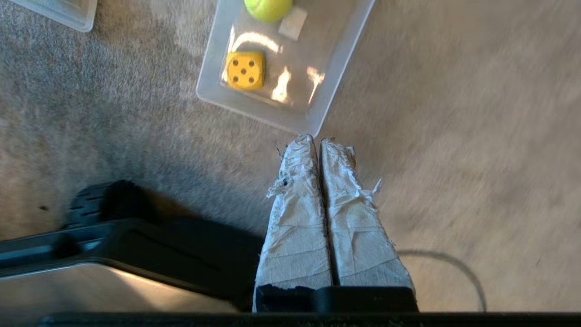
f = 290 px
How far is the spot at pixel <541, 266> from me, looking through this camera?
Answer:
approx. 0.624 m
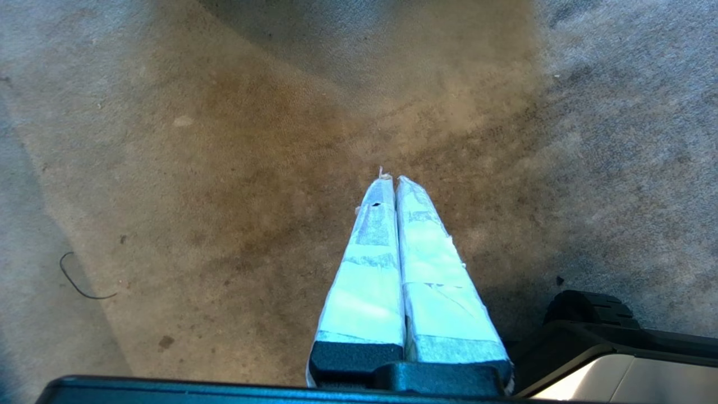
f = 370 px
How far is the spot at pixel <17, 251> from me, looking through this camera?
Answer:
approx. 0.560 m
